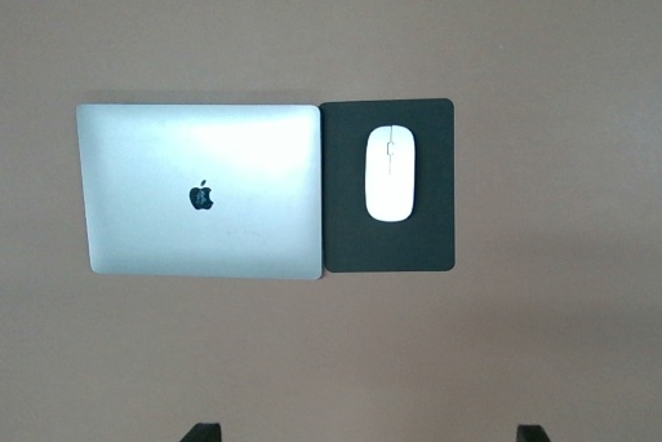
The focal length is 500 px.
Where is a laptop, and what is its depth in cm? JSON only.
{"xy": [199, 190], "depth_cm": 61.7}
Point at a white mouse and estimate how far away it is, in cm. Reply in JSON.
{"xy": [391, 151], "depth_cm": 58.9}
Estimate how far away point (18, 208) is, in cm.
64.1
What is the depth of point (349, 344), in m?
0.65
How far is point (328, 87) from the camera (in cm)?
59.8
